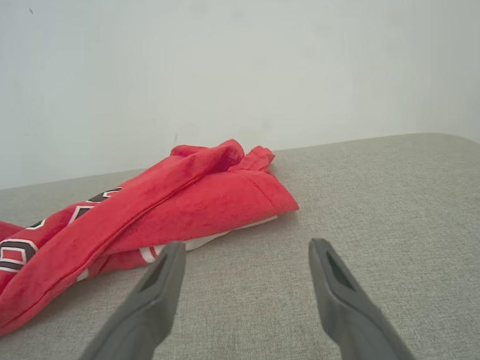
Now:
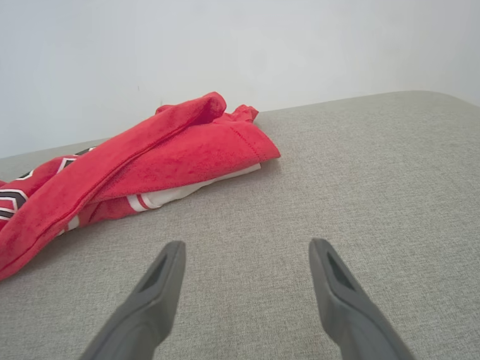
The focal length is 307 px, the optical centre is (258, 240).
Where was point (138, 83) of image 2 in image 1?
[155, 117]
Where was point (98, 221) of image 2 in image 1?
[108, 272]
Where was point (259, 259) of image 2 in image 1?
[276, 326]
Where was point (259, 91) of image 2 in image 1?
[274, 128]
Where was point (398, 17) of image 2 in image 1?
[415, 59]
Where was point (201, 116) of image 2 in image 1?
[218, 165]
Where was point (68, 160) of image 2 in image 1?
[82, 208]
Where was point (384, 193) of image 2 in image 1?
[408, 253]
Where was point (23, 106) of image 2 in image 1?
[41, 135]
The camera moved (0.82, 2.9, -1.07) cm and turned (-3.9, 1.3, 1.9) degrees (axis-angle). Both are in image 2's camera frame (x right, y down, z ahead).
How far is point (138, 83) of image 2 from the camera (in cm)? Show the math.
In image 1: (155, 117)
Lens distortion: small
With the camera's turn undone = (155, 117) rotated by (3.9, -1.3, -1.9) degrees = (139, 95)
Parallax in y = 95 - 83 = 12 px
Pixels from centre = 95 - 240 = -145 px
Depth = (focal length × move down - pixels from centre × move ahead) / parallax = (307 × 2.9 - (-145) × (-1.07)) / 12 = (890.3 - 155.15) / 12 = 735.15 / 12 = 61.3 cm
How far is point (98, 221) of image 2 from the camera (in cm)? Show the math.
In image 1: (108, 272)
Lens distortion: small
With the camera's turn undone = (108, 272) rotated by (3.9, -1.3, -1.9) degrees = (101, 256)
Parallax in y = 256 - 221 = 35 px
Pixels from centre = 256 - 240 = 16 px
Depth = (focal length × move down - pixels from centre × move ahead) / parallax = (307 × 2.9 - 16 × (-1.07)) / 35 = (890.3 - (-17.12)) / 35 = 907.42 / 35 = 25.9 cm
